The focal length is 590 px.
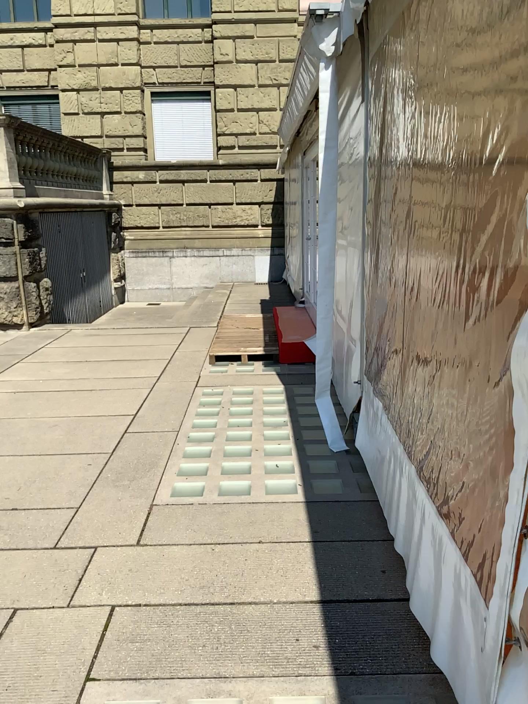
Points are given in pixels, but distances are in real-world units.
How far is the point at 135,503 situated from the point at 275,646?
1.36 meters

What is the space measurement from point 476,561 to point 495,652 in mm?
653

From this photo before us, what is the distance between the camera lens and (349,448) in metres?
3.94

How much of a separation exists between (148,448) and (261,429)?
86 centimetres

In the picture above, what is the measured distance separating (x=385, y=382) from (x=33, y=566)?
1946 mm

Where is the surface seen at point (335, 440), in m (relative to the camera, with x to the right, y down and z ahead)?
(0.51, 0.67, 4.08)

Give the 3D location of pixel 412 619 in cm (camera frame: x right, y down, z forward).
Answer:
(58, 107, 228)

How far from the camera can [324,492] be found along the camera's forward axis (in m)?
3.36

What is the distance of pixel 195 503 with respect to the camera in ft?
10.7

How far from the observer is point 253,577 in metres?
2.55

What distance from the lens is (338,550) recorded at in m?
2.76

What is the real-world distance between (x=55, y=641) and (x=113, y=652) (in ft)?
0.80

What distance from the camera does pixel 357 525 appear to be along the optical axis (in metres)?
2.98

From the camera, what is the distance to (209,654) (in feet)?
6.90

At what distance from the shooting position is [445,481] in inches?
80.7

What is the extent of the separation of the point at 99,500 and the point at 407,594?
176 cm

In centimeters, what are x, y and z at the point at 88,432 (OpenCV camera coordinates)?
(-130, 65, 434)

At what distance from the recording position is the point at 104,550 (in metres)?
2.81
